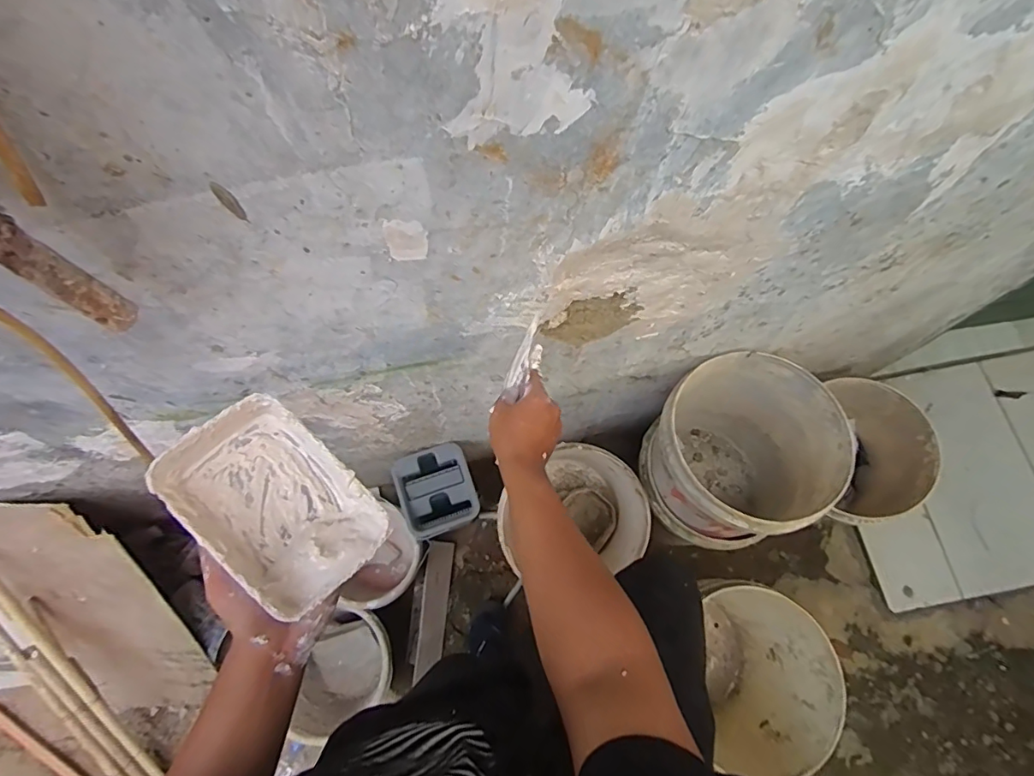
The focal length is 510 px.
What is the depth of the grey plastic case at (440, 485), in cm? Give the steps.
Endpoints: (422, 451), (449, 531)
Actual size ~ 19.0 cm
Size in pixels = sqrt((449 - 422)**2 + (531 - 451)**2) = 84 px
Distance from the camera = focal length * actual size / size in pixels = 510 * 19.0 / 84 = 115.4 cm
